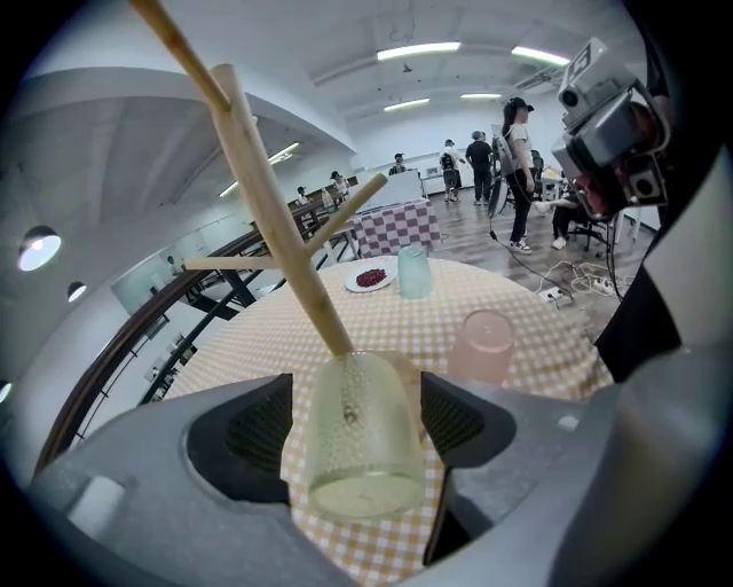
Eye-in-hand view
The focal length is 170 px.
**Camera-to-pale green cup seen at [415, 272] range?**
~34.2 cm

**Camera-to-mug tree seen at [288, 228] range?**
~9.4 cm

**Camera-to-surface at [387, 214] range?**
~131.9 cm

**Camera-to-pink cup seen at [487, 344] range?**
~13.8 cm

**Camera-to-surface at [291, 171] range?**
~482.1 cm

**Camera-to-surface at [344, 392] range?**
~9.9 cm

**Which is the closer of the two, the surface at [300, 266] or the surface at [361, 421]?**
The surface at [361, 421]

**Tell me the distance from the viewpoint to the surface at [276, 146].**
~396.1 cm

